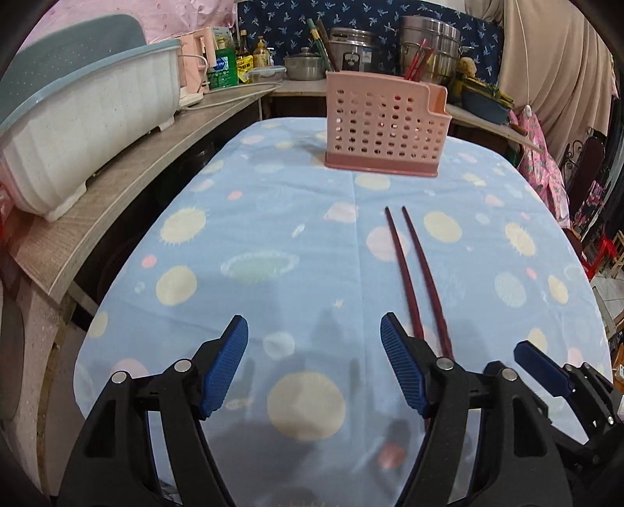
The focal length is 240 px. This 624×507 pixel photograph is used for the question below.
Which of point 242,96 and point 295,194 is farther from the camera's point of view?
point 242,96

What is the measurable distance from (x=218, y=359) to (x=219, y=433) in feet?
0.330

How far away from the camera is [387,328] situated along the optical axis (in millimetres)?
110

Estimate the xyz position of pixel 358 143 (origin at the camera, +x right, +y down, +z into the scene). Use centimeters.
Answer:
(6.5, -15.5, 31.2)

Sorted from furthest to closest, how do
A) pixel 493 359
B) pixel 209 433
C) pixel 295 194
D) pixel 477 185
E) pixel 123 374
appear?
1. pixel 477 185
2. pixel 295 194
3. pixel 493 359
4. pixel 209 433
5. pixel 123 374

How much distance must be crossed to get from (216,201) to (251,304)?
0.166 m

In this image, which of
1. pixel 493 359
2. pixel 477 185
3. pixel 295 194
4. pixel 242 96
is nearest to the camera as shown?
pixel 493 359

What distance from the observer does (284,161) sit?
0.359m

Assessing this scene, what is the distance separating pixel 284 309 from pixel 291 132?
1.305 ft

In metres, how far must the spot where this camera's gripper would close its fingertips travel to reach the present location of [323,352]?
0.055

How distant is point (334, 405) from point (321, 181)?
0.883ft

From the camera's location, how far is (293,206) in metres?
0.282

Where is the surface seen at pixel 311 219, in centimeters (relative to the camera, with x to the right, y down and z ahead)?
(-0.2, -3.7, 26.6)

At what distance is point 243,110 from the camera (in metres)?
0.620

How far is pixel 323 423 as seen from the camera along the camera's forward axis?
0.433 feet

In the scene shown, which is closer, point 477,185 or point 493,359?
point 493,359

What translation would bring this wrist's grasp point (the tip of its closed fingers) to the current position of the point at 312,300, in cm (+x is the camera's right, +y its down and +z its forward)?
(0.0, 0.5, 6.7)

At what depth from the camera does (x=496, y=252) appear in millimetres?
229

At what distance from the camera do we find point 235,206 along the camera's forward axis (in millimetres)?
284

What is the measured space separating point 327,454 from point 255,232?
21.9 cm

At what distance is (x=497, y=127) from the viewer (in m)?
0.616

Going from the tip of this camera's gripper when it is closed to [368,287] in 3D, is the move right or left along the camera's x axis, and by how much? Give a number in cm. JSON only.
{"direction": "right", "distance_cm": 4.9}

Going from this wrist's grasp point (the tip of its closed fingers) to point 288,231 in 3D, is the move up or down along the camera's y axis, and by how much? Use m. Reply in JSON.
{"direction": "up", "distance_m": 0.058}

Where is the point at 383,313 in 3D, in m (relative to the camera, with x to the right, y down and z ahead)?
(0.059, 0.050, 0.188)

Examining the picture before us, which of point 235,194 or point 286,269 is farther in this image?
point 235,194

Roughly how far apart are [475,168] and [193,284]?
50.9 centimetres

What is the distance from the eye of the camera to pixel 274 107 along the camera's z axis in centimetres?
78.9
